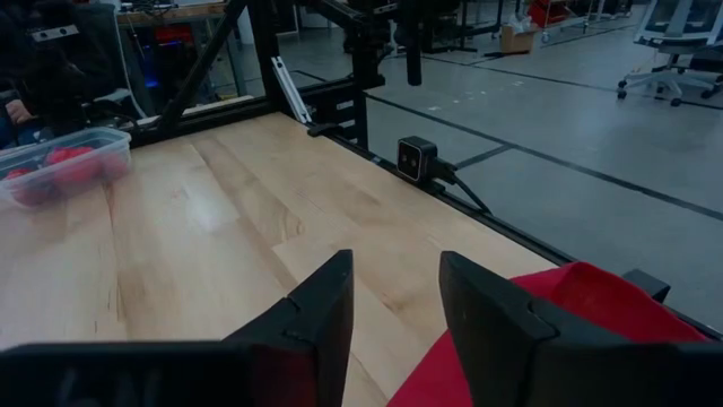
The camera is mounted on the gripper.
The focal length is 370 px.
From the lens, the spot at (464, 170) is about 1.95 m away.
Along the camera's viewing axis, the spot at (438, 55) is 4.40 m out.
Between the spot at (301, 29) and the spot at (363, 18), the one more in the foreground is the spot at (363, 18).
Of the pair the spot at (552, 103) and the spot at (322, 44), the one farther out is the spot at (322, 44).
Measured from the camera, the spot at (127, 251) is 0.39 m away.
